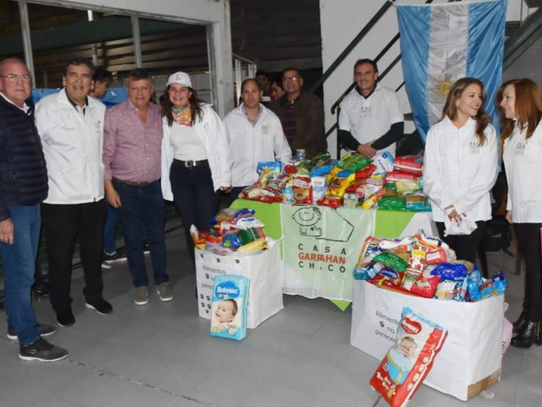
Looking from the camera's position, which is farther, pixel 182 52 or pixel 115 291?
pixel 182 52

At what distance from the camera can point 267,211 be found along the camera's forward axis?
3604mm

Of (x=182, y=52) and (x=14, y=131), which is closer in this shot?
(x=14, y=131)

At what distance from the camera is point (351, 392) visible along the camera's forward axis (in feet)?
8.25

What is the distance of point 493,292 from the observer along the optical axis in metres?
2.41

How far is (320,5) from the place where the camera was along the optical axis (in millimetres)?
7431

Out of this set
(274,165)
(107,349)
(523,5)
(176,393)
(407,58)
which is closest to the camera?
(176,393)

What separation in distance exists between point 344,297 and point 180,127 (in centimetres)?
157

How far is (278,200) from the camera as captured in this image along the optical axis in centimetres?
357

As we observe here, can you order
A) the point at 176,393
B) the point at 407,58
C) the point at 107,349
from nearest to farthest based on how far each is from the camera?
the point at 176,393 < the point at 107,349 < the point at 407,58

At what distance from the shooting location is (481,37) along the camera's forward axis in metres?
4.35

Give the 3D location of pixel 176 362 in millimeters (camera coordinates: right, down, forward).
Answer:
(-524, 883, 2872)

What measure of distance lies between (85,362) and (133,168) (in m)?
1.29

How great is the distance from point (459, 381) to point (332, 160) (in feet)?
6.13

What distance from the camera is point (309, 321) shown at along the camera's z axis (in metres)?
3.34

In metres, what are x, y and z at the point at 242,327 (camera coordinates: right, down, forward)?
(-0.17, 0.74, 3.08)

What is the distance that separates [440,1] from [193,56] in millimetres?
2950

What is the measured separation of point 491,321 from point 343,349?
2.79 ft

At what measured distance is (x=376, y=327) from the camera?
275cm

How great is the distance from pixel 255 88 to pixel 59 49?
204 cm

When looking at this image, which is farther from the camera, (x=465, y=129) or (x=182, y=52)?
(x=182, y=52)

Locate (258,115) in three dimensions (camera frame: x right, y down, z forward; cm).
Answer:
(-10, -67, 399)

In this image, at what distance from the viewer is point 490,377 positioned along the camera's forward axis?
2502 millimetres
